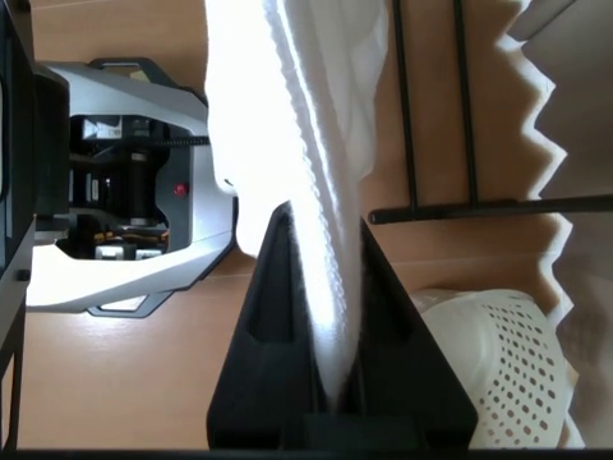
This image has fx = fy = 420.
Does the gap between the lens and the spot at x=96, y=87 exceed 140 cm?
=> no
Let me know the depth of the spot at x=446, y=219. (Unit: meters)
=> I'd say 1.156 m.
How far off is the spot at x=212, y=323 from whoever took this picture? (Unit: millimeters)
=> 1180 mm from the camera.
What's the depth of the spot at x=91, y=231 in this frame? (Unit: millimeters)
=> Depth: 964 mm.
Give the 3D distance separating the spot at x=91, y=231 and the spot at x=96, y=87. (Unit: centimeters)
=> They're about 33.5 cm apart.
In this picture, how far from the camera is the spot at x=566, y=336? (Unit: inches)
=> Estimated at 43.5 in.
